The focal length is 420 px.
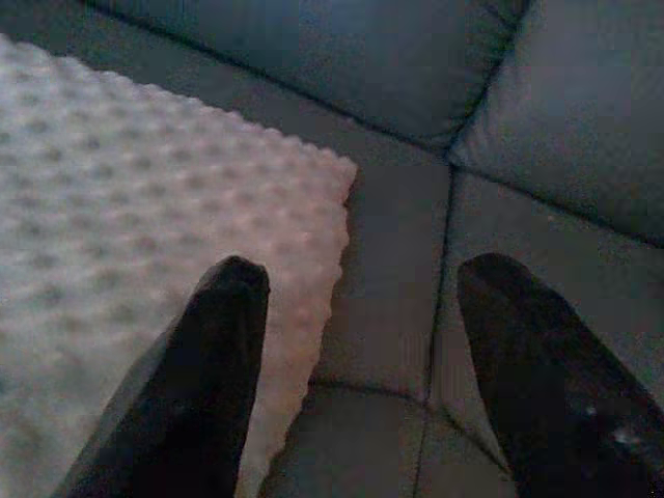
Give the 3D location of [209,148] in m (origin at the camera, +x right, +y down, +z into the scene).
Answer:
(-0.066, -0.051, 0.223)

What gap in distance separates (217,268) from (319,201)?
0.151m

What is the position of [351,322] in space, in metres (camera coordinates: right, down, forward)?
(0.012, 0.048, 0.256)

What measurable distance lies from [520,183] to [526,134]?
49mm

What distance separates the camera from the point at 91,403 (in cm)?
11.9

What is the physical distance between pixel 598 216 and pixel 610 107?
0.108 metres

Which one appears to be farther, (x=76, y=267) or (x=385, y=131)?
(x=385, y=131)

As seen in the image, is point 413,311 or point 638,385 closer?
point 638,385

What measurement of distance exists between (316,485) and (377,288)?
0.127m

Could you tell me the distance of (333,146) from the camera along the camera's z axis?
0.363 m

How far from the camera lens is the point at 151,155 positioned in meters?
0.204

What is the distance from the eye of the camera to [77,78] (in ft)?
0.728

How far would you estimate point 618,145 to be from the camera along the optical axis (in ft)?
1.227

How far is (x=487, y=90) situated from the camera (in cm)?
39.1

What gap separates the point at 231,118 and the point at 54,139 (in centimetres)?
9.6

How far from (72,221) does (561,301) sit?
16.7cm

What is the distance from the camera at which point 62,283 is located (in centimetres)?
13.9

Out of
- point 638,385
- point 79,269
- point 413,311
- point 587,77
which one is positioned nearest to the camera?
point 638,385

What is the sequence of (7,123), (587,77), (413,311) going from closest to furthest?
(7,123) < (413,311) < (587,77)

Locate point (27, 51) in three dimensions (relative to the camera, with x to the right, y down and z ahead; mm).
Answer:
(-164, -104, 224)

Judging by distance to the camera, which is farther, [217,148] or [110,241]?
[217,148]

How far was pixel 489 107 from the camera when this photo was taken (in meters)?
0.393

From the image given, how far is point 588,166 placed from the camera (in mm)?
390
